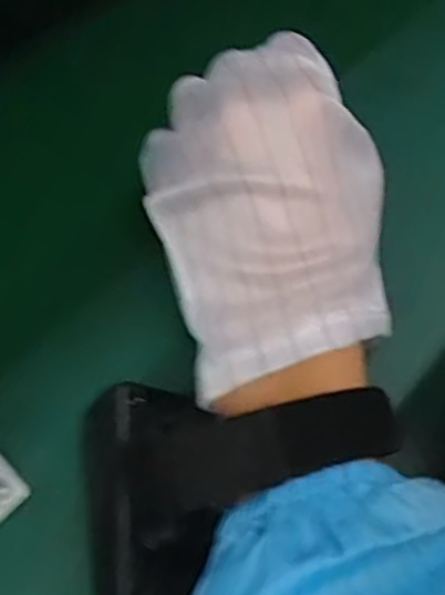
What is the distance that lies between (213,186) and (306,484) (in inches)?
3.97

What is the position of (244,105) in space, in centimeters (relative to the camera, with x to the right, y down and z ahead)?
(0.7, -6.5, 25.6)

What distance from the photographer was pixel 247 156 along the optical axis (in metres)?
0.257

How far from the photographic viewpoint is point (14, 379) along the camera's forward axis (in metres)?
0.681

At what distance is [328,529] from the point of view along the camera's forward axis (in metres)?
0.212

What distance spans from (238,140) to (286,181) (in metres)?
0.021

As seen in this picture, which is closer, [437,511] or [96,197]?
[437,511]

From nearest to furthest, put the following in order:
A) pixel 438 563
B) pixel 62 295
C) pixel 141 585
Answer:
pixel 438 563, pixel 141 585, pixel 62 295

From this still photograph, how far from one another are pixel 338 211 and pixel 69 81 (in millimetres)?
426

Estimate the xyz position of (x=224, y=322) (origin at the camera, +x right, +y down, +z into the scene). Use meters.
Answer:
(0.001, 0.008, 0.258)

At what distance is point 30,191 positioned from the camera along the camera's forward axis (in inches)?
26.13

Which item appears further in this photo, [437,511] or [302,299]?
[302,299]

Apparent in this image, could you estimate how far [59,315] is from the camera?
0.686 m

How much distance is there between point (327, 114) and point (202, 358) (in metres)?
0.092

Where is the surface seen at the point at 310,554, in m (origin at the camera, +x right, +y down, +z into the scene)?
(0.023, 0.065, 0.207)

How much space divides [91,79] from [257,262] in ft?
1.369

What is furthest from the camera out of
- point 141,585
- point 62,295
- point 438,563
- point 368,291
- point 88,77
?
point 62,295

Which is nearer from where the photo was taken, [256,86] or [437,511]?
[437,511]

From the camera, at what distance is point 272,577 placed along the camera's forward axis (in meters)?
0.203

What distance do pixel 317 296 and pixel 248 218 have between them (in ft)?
0.114

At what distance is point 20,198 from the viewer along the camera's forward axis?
0.666 meters

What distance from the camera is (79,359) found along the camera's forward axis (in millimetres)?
687

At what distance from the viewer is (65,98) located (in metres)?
0.633
